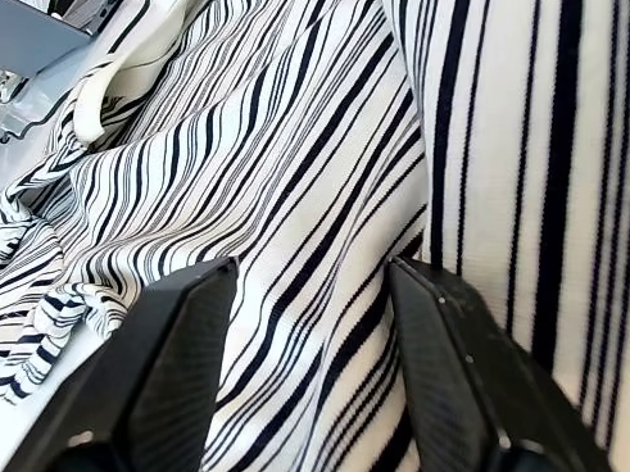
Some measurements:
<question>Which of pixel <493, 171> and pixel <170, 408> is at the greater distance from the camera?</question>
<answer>Pixel <493, 171></answer>
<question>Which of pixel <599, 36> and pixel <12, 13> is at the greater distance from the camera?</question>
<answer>Pixel <12, 13></answer>
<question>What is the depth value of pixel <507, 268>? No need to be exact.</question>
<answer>8cm</answer>
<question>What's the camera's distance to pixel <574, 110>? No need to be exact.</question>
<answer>8cm</answer>
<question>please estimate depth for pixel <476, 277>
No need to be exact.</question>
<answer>9cm</answer>
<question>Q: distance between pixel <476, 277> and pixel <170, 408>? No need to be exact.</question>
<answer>7cm</answer>
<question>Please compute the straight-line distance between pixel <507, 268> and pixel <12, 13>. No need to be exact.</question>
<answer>65cm</answer>
